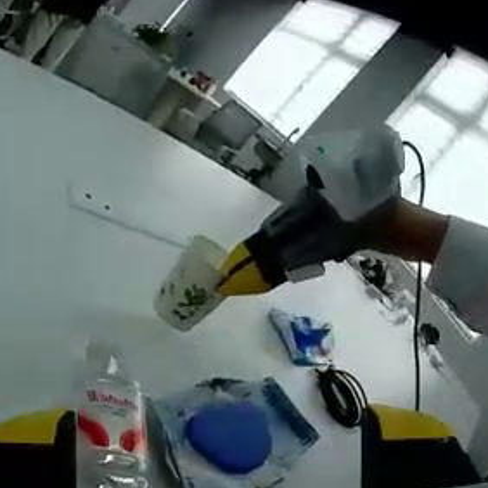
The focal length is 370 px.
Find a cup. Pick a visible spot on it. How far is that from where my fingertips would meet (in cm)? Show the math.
Where the fingertips would meet: at (211, 392), depth ≈ 12.4 cm
Cup: at (186, 298), depth ≈ 34.8 cm
Forward = object depth − fingertip depth = 34.8 − 12.4 = 22.4 cm
Right of the fingertips ≈ -2.9 cm
Down from the fingertips ≈ -0.6 cm
Straight-line distance = √(forward² + right² + down²) = √(22.4² + (-2.9)² + (-0.6)²) = 22.6 cm
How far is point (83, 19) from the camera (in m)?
1.917
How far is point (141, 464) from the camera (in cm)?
19.1
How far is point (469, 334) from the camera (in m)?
1.868
